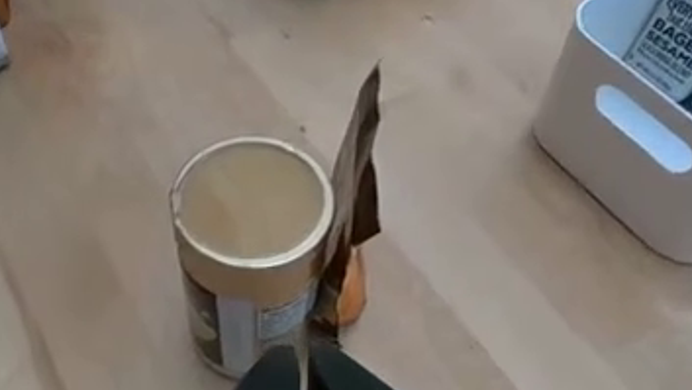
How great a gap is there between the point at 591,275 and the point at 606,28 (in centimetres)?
14.5

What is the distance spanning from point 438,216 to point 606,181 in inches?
3.64

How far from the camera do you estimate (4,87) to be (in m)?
0.386

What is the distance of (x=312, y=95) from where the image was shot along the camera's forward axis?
41.4 cm

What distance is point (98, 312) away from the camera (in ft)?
0.997

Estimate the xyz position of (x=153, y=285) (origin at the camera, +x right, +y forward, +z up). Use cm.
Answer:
(-10.0, 31.8, -4.7)

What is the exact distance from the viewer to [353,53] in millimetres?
442

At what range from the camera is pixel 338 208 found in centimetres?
25.3

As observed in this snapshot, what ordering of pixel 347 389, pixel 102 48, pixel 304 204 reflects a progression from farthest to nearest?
pixel 102 48
pixel 304 204
pixel 347 389

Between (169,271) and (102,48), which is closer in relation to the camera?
(169,271)

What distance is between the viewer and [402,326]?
32.5 cm

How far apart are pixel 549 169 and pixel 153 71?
0.253 m

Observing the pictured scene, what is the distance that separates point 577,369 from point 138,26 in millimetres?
344

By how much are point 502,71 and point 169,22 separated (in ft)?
0.743

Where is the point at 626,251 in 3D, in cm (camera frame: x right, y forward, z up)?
(15.0, 37.2, -3.2)

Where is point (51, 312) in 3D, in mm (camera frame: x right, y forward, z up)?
(-149, 300, -59)

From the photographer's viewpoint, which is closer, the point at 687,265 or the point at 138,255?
the point at 138,255

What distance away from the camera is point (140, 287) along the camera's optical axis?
1.037 feet

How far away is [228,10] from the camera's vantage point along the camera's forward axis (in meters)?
0.455

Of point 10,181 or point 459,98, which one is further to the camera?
point 459,98

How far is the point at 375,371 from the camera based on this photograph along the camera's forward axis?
308 mm

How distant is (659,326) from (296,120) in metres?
0.226

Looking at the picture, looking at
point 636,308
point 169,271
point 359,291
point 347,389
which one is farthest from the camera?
point 636,308
